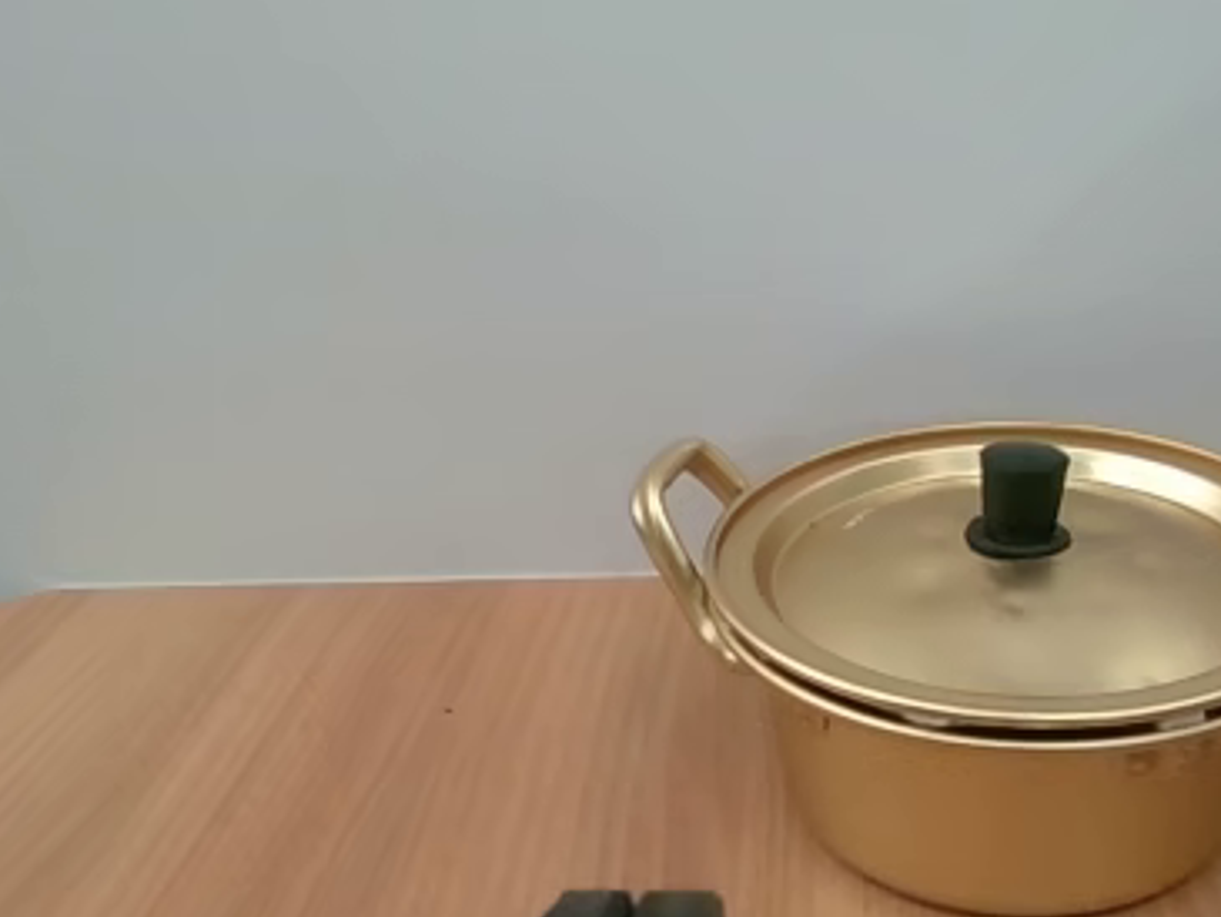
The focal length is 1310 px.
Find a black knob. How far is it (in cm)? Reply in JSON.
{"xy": [1018, 473], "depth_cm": 32.5}
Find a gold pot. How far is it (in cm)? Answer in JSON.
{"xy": [1035, 640], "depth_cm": 30.4}
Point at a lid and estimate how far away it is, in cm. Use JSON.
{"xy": [945, 573], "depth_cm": 33.0}
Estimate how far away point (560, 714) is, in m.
0.420
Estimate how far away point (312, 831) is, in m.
0.374
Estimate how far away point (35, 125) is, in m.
0.434
